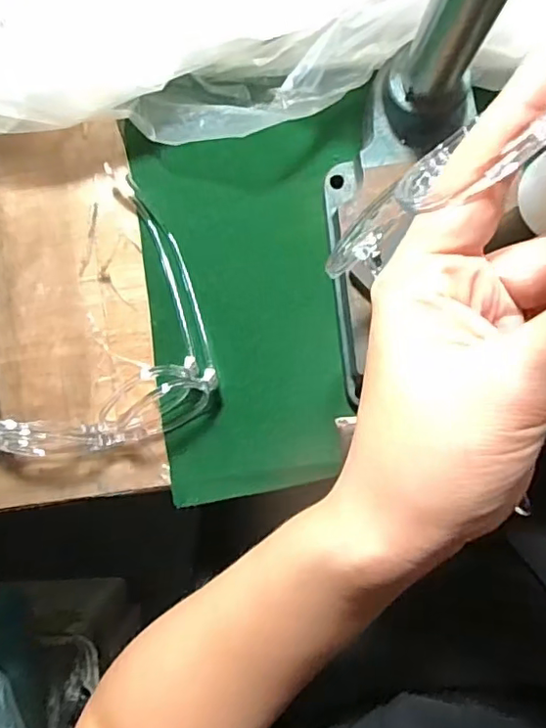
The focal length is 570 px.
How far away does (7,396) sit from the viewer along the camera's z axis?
0.354 meters

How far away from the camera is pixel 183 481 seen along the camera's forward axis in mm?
343

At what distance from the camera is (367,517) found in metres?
0.163

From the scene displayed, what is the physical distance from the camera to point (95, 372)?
354 mm

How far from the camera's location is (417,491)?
153 millimetres

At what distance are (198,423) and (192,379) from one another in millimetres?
38

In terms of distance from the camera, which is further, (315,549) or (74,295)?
(74,295)

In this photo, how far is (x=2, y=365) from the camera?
13.98 inches

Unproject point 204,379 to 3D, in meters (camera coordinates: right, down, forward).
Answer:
(-0.040, 0.009, 0.328)

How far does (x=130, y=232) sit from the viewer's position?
35.4 centimetres

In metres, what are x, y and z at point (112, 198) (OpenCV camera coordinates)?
(-0.102, -0.104, 0.355)

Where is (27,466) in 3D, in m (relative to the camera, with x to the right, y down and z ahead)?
(-0.154, 0.064, 0.350)

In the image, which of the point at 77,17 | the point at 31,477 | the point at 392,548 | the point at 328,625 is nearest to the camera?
the point at 392,548

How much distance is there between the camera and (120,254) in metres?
0.355

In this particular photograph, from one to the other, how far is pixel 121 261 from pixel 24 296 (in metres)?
0.066

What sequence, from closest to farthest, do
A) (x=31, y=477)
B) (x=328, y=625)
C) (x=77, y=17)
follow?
(x=328, y=625) < (x=77, y=17) < (x=31, y=477)

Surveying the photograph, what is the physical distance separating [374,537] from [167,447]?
0.684 ft

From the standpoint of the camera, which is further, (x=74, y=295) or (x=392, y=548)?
(x=74, y=295)

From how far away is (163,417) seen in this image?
349mm

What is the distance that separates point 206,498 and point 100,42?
0.881 ft

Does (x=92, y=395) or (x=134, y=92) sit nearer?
(x=134, y=92)

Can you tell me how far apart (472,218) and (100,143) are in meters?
0.281

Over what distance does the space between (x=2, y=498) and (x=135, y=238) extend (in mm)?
185
